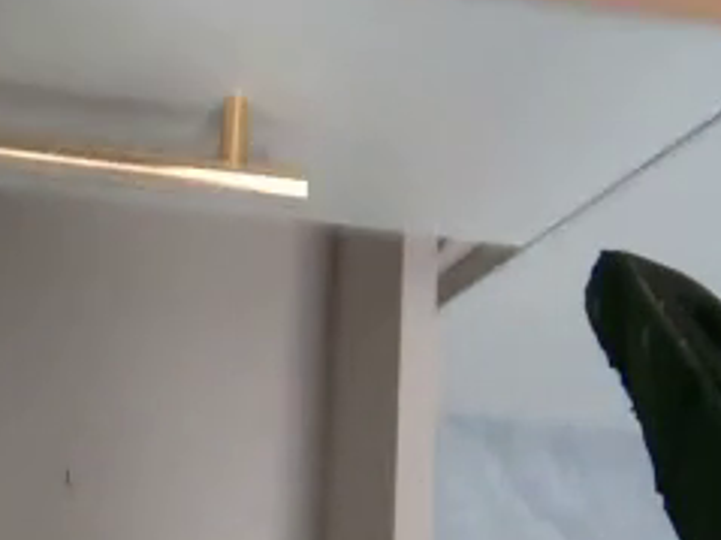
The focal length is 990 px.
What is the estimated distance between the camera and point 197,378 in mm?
604

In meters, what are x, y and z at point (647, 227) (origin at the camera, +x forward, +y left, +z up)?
(0.499, -0.129, 0.019)

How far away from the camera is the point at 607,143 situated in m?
0.407

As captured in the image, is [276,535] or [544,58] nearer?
[544,58]

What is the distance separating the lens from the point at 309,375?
0.626 metres

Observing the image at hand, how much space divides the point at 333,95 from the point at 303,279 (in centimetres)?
29.9

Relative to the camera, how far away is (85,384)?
582 mm

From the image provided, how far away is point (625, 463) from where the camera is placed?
1056mm

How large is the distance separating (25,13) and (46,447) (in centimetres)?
34.2

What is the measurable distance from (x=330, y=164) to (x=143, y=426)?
25.1cm

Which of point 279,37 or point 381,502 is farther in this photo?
point 381,502

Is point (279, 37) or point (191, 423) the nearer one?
point (279, 37)

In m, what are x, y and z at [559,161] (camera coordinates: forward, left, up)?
(0.422, -0.076, 0.043)

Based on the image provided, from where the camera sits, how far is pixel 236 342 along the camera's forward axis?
618 mm

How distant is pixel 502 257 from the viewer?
55.8 centimetres

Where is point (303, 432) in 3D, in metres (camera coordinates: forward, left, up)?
(0.614, 0.037, -0.101)

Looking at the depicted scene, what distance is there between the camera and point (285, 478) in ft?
1.977

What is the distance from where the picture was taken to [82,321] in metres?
0.592

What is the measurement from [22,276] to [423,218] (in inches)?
10.28

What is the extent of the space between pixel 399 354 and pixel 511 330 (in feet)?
0.668

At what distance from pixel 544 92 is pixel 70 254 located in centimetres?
34.6
